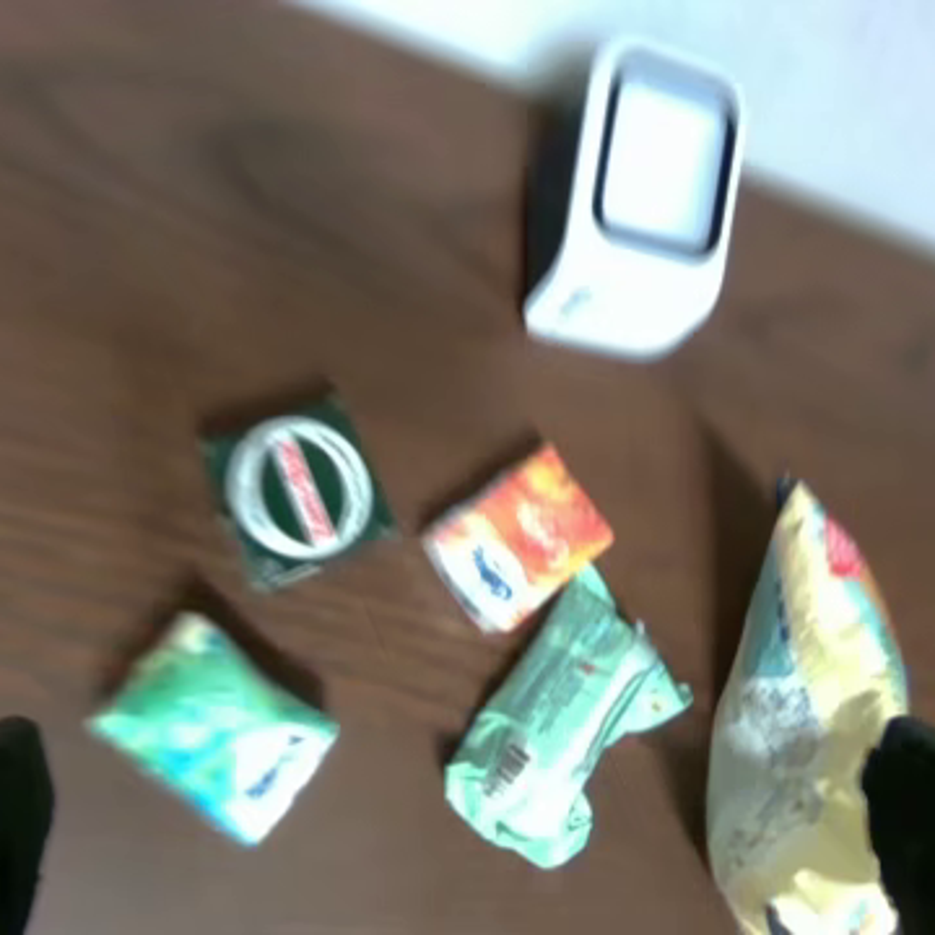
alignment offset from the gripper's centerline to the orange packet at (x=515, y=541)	29 mm right; 118 mm down
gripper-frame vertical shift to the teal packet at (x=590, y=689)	169 mm down
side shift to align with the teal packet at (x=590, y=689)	60 mm right
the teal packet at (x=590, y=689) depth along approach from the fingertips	210 mm
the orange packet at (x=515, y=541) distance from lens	369 mm
